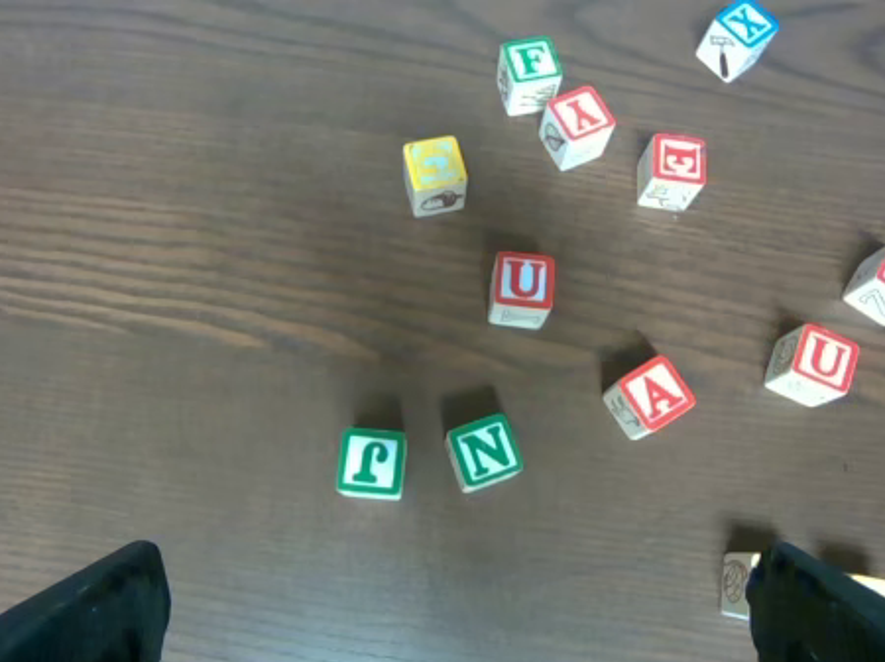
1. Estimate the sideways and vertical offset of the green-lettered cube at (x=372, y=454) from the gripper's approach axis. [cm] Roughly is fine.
Left 4 cm, down 10 cm
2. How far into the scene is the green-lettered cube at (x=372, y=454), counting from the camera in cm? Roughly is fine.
~30 cm
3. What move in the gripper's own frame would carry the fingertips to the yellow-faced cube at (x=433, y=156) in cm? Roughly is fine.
Left 1 cm, up 2 cm, forward 29 cm
